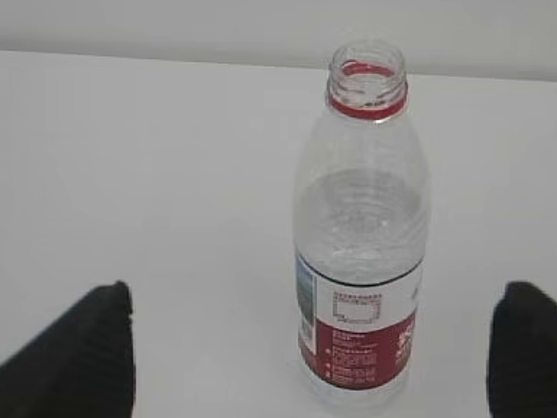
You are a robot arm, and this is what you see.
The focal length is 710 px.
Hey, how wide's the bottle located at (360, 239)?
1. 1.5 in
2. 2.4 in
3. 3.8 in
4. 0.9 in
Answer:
2
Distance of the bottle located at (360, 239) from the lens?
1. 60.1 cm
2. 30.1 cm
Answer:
2
